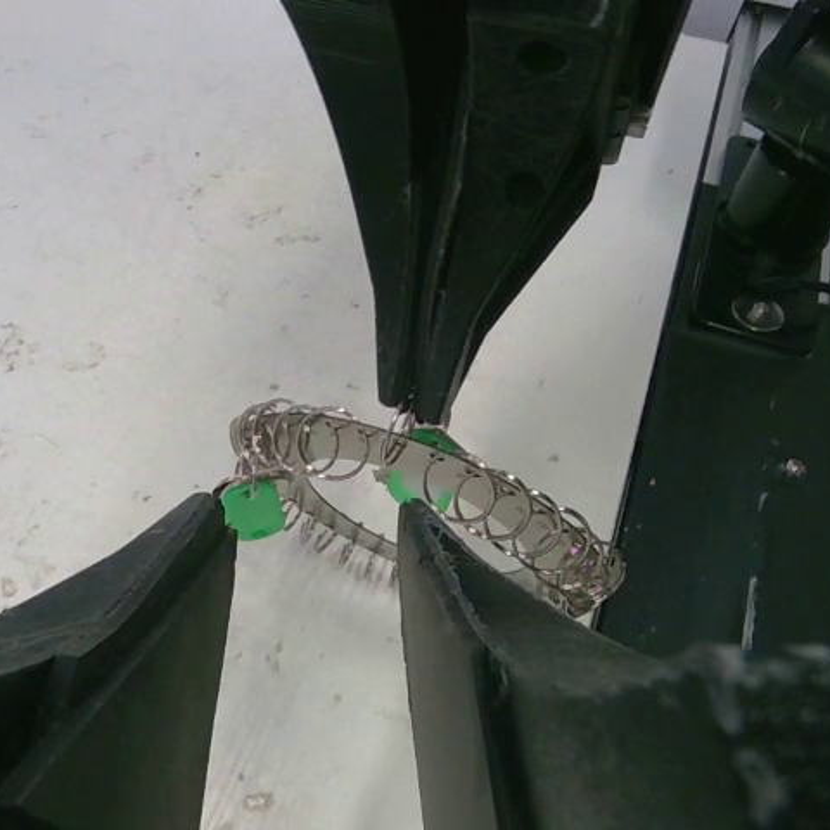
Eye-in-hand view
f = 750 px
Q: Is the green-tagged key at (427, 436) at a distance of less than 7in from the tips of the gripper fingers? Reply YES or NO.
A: YES.
